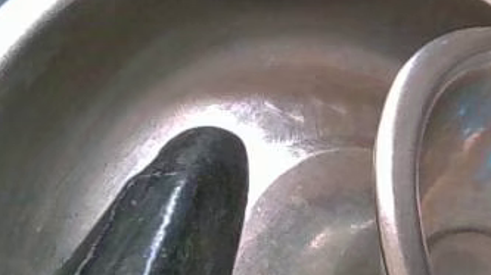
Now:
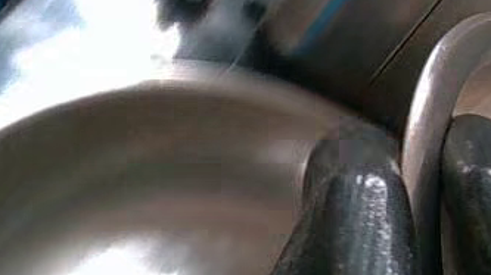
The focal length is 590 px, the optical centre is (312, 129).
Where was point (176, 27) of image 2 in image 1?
out of view
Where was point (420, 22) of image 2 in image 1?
out of view
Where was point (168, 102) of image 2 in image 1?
out of view
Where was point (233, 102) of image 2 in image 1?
out of view
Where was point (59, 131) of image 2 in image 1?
out of view
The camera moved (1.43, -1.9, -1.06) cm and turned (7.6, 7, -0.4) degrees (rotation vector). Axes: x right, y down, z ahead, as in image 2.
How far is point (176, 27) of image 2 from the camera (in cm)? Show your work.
Same point in image 1: out of view, so can't triangulate
Depth by eye ≈ 23.6 cm
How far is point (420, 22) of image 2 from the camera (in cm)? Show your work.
Same point in image 1: out of view, so can't triangulate
Depth by eye ≈ 22.3 cm
